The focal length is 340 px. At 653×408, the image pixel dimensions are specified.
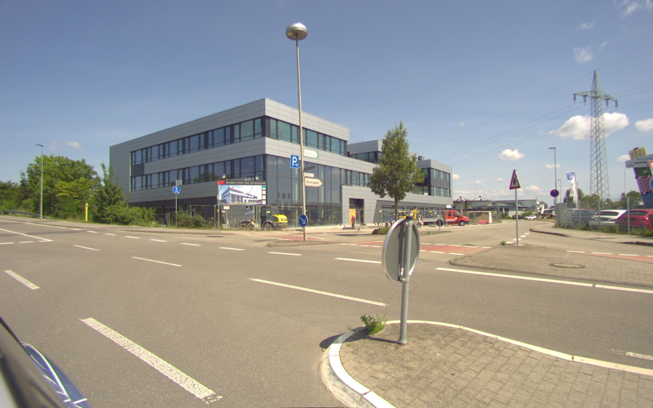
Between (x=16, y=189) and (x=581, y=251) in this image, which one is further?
(x=16, y=189)

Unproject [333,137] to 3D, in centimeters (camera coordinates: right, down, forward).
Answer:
(183, -930, 4990)

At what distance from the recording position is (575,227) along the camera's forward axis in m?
23.3

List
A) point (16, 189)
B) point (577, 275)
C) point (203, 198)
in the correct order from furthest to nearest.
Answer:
point (16, 189) > point (203, 198) > point (577, 275)

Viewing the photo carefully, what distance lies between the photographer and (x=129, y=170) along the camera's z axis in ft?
193

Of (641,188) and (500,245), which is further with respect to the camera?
(641,188)

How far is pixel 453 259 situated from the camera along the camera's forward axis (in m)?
9.72

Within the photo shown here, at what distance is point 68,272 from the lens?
8.25 m

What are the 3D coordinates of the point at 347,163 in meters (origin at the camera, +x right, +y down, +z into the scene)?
(3.97, -5.91, 52.41)

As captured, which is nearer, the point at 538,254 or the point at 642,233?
the point at 538,254

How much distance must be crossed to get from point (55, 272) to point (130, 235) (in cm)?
1555

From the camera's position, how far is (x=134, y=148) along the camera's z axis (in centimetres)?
5737

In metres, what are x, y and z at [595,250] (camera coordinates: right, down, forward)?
(9.40, 1.59, 11.64)

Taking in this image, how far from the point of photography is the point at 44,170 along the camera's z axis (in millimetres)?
42625

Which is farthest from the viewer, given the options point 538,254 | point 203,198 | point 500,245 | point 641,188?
point 203,198

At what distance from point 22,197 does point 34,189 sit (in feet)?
27.2

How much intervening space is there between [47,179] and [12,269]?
4258cm

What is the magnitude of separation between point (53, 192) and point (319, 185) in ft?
131

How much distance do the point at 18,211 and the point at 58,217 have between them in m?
14.9

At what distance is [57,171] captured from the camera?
43.9m

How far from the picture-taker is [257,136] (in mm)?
39699

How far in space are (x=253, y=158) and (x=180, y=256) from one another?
29.7 metres

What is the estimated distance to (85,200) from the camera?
1490 inches
